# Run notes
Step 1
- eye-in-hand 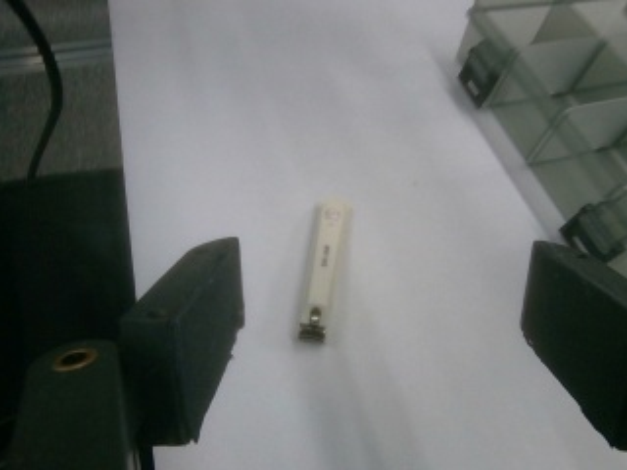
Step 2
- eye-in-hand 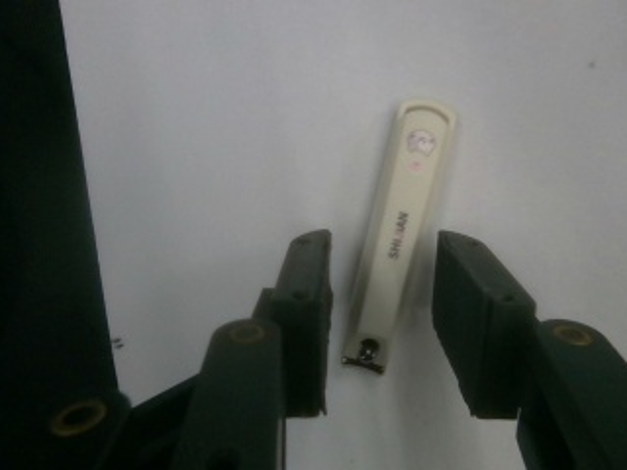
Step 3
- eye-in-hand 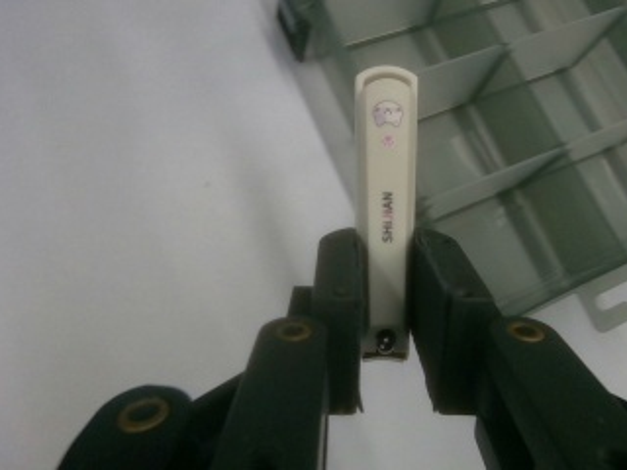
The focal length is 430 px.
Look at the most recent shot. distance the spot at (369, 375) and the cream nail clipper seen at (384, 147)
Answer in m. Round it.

0.12

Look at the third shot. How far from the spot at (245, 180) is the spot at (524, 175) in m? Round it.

0.12

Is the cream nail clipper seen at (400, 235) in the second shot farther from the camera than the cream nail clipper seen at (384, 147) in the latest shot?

yep

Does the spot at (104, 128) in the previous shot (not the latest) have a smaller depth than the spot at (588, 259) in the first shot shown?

nope

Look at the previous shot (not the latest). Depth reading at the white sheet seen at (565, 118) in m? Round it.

0.11

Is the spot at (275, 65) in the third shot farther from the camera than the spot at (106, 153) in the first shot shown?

nope

